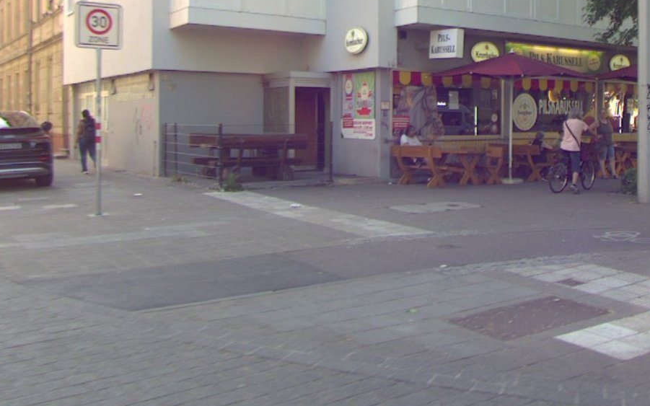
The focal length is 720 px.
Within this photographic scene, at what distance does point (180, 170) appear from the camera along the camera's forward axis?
53.1ft

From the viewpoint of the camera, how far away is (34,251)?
830 cm

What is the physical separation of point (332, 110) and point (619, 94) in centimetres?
1162

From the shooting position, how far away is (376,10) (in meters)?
15.5

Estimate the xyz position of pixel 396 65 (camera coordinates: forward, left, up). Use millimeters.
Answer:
(16077, -1627, 2993)

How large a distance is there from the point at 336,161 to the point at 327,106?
1.42 m

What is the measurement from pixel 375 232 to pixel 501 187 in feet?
20.1

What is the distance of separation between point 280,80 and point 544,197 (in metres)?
7.52

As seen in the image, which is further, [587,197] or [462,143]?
[462,143]

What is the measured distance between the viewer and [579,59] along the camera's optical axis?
62.8 ft

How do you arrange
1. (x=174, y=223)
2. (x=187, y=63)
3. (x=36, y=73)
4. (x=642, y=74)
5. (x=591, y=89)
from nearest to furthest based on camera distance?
(x=174, y=223), (x=642, y=74), (x=187, y=63), (x=591, y=89), (x=36, y=73)

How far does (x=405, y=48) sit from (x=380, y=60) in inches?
34.4

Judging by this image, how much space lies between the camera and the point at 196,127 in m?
17.6

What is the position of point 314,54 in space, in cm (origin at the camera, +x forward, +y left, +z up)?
(1808, 25, 362)

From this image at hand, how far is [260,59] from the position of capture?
712 inches

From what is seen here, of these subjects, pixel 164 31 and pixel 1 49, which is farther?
pixel 1 49

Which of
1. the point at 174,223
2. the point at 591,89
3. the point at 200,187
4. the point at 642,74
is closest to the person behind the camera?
the point at 174,223

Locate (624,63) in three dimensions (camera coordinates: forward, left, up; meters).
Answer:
(18.66, -8.24, 3.65)

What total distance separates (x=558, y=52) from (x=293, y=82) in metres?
7.35

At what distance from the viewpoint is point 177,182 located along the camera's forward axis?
15.5 meters

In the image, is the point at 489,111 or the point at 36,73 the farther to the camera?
the point at 36,73

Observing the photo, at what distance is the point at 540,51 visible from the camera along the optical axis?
18.4 meters

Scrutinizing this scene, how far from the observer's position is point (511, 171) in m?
17.6
